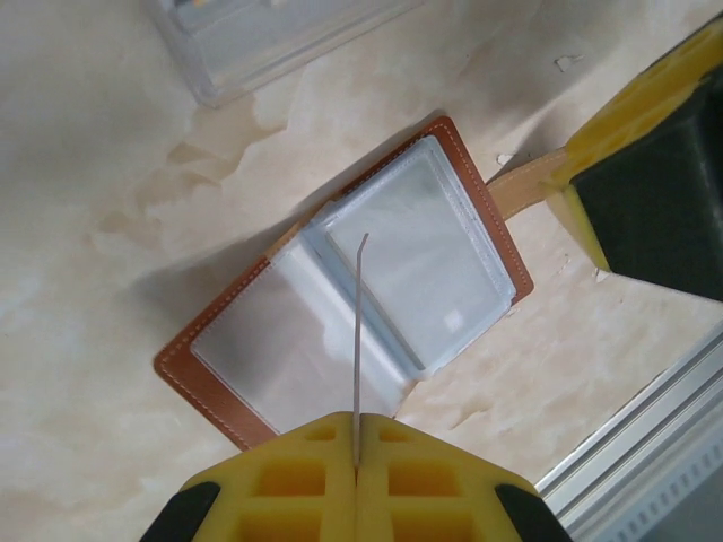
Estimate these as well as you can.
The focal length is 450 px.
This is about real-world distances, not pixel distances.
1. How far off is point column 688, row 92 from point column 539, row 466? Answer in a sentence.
The direct distance between point column 539, row 466 and point column 688, row 92 works out to 9.5 inches.
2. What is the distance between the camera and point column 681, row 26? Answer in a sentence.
Seen from the camera, point column 681, row 26 lies at a depth of 8.7 inches.
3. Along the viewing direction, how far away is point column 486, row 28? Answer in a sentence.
Relative to the camera, point column 486, row 28 sits at a depth of 7.5 inches.
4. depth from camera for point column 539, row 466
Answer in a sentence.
In camera coordinates, point column 539, row 466 has a depth of 11.1 inches.
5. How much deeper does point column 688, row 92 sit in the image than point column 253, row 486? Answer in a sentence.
Behind point column 253, row 486, at a greater camera distance, sits point column 688, row 92, by 1.9 inches.
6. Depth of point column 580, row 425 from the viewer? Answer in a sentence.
By my estimate, point column 580, row 425 is 11.1 inches from the camera.
